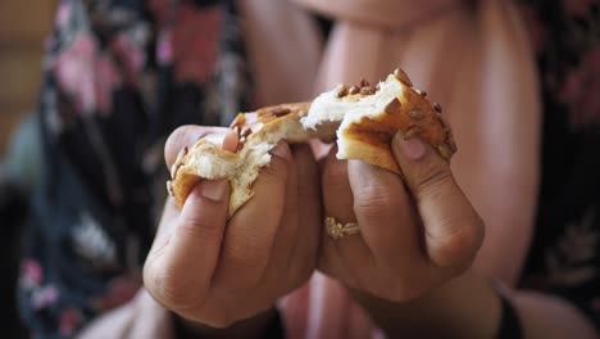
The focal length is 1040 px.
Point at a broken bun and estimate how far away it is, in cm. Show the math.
Position in the image: (316, 121)
Endpoints: (172, 170), (439, 105)
Span in the image = √((439 − 172)² + (170 − 105)²) = 275 px
Real span ≈ 12.5 cm
Distance from the camera = focal length × real span ÷ span in the image = 1040 × 12.5 ÷ 275 = 47.3 cm
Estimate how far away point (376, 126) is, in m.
0.465
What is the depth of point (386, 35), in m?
0.732
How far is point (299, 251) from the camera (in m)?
0.515
